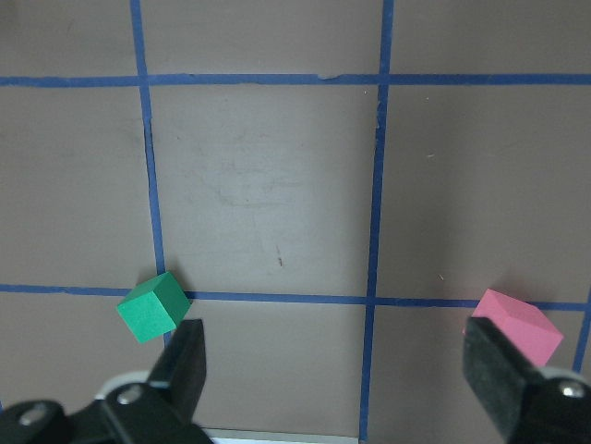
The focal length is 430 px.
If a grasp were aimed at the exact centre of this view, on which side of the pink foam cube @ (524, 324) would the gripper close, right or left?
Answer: Left.
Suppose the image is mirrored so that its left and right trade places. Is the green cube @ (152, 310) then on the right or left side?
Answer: Right.
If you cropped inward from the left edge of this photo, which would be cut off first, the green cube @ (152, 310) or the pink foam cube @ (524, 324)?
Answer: The green cube.
